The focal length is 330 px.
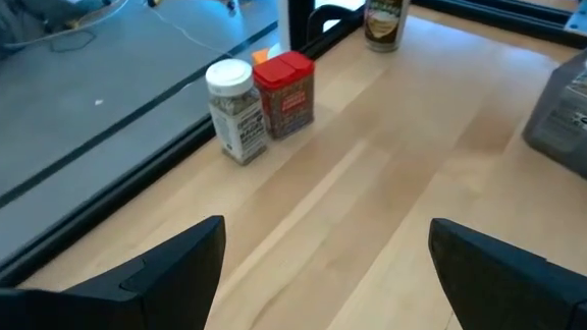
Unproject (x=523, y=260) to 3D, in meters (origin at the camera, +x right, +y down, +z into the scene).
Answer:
(0.051, 0.021, 0.073)

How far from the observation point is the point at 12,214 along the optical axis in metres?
1.392

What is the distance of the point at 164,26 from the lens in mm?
2467

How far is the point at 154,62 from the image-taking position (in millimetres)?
2150

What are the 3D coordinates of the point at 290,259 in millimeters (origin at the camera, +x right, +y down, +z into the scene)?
(-2, 87, 304)

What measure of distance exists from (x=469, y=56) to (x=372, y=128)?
0.759 feet

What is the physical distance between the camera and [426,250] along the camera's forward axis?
0.304m

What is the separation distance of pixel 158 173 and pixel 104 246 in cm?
9.4

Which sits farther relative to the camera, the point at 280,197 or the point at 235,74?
the point at 280,197

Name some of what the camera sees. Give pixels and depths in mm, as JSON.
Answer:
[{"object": "spice jars", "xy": [236, 110], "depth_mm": 327}]

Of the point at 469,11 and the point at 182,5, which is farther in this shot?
the point at 182,5

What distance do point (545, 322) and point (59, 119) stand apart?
2.220 metres

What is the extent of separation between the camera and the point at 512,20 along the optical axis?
1.793 ft

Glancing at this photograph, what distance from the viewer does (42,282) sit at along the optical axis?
295 mm

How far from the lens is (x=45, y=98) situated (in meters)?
1.938

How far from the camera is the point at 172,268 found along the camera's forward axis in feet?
0.229

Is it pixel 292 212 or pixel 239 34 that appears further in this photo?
pixel 239 34

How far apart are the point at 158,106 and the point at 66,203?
69.8cm
